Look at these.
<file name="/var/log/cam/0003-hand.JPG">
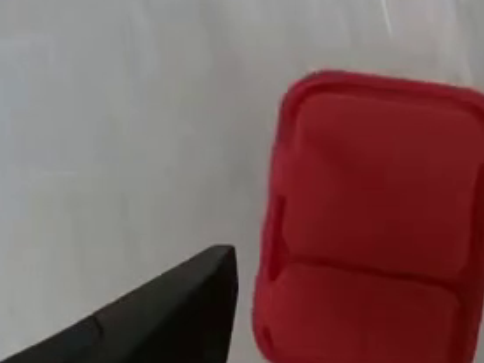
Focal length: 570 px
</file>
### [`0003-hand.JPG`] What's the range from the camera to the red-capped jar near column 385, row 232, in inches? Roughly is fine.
around 4 inches

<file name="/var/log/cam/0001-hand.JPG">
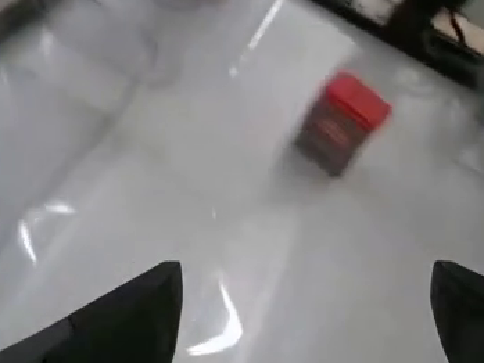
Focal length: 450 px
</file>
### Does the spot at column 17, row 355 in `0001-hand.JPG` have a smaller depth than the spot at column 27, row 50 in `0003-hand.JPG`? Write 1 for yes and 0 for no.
1

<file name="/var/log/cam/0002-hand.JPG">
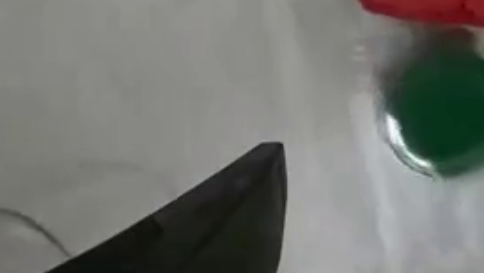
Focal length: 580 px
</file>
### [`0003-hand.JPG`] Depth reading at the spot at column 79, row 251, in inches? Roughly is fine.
around 9 inches

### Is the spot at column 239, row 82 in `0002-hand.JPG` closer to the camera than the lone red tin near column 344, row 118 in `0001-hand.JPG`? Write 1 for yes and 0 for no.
1

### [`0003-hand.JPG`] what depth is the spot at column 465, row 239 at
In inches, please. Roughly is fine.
around 4 inches

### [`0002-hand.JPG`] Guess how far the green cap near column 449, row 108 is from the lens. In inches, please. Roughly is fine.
around 7 inches

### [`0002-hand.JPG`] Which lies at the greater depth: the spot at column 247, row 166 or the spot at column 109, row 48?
the spot at column 109, row 48

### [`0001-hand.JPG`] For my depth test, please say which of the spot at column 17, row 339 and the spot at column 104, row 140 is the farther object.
the spot at column 104, row 140

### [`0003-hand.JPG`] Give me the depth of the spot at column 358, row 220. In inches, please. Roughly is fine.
around 4 inches

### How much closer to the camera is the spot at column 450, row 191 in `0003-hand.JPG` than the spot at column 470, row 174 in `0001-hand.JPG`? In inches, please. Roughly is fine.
17 inches

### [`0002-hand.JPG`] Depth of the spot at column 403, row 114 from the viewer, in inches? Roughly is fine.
around 7 inches

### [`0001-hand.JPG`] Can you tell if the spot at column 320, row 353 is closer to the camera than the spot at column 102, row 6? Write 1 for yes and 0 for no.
1

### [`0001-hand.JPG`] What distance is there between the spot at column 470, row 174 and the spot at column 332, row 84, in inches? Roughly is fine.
around 9 inches

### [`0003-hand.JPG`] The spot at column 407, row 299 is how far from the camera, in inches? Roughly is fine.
around 4 inches

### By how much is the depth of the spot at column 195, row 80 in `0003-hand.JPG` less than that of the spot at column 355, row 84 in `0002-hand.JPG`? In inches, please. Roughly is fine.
3 inches

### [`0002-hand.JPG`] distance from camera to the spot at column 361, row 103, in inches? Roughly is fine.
around 12 inches

